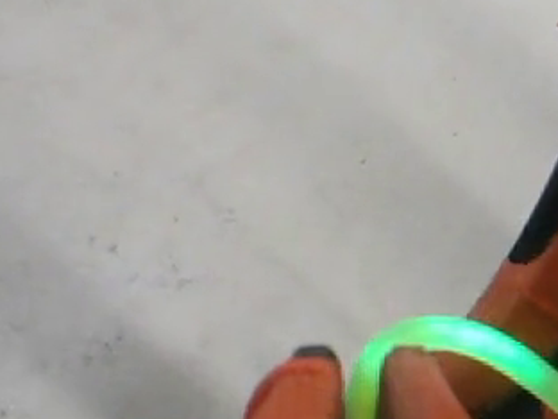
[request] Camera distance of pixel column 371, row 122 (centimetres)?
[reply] 37.6 cm
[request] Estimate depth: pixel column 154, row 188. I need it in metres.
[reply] 0.323 m
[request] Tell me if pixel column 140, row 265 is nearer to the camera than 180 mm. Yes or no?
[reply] no
